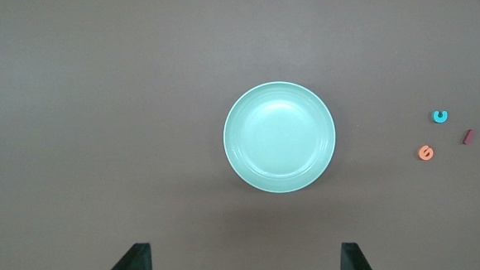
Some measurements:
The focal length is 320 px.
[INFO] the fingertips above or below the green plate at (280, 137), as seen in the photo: below
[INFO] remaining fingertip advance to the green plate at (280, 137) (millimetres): 420
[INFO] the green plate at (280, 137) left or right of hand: right
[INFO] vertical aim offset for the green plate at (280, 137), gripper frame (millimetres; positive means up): 10
